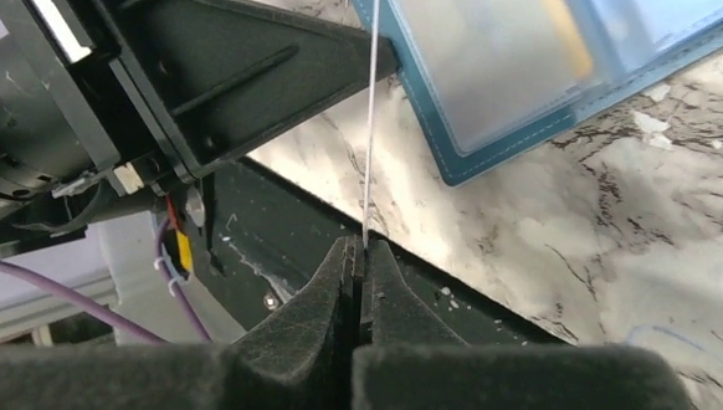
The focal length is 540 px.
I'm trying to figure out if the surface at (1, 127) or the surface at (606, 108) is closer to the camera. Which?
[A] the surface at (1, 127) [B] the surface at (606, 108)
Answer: B
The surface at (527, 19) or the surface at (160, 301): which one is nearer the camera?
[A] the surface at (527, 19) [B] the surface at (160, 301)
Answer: A
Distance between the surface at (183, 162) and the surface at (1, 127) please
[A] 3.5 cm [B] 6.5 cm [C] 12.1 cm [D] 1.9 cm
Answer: B
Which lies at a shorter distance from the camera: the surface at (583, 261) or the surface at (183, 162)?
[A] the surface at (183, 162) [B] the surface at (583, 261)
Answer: B
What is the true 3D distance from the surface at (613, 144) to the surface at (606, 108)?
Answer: 1.0 cm
